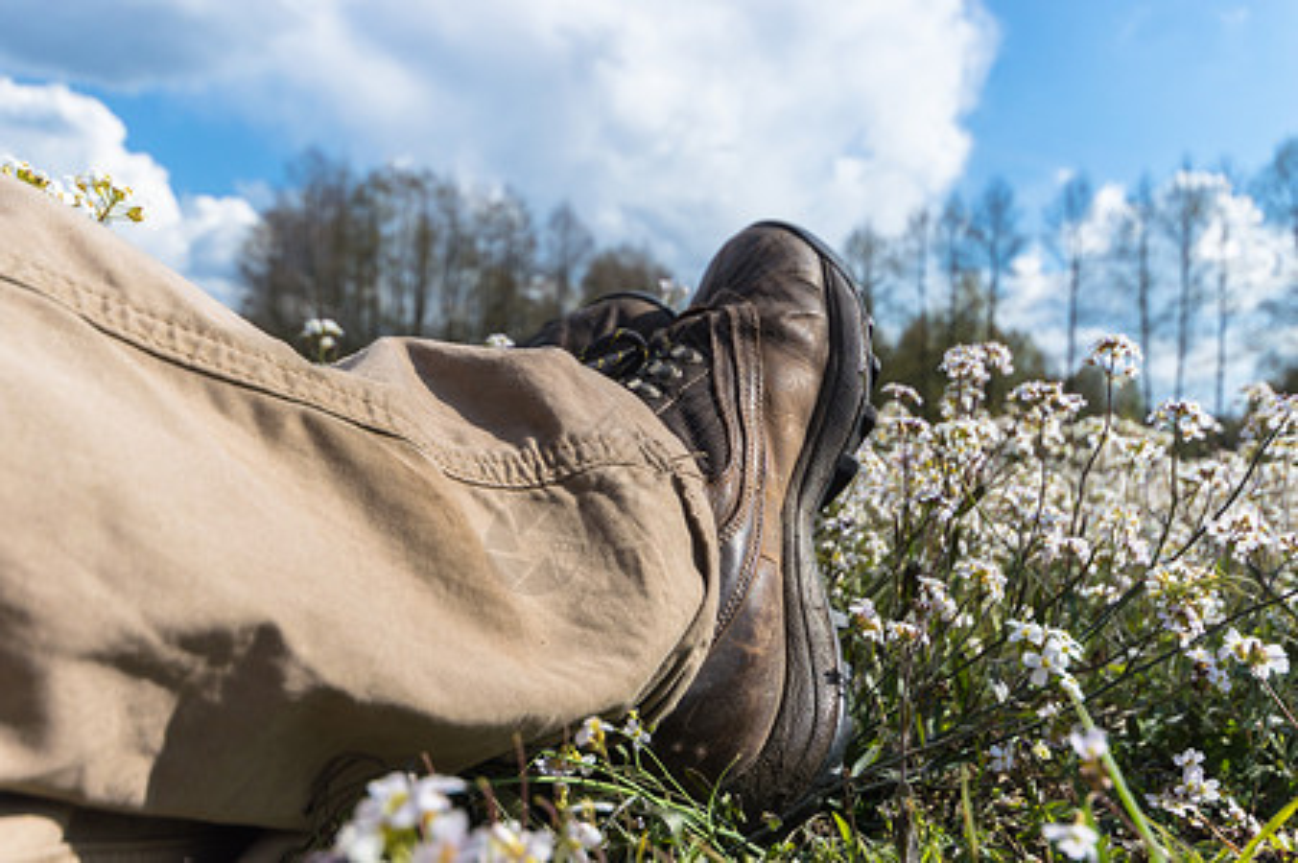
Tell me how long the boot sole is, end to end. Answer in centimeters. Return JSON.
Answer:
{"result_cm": 27.4}
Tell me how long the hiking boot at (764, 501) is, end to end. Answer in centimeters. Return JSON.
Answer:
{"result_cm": 29.6}
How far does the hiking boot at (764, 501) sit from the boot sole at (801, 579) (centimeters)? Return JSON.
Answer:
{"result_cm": 4.2}
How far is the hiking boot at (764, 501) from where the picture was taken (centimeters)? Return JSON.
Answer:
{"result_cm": 62.3}
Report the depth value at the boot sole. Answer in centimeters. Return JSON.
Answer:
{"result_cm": 62.0}
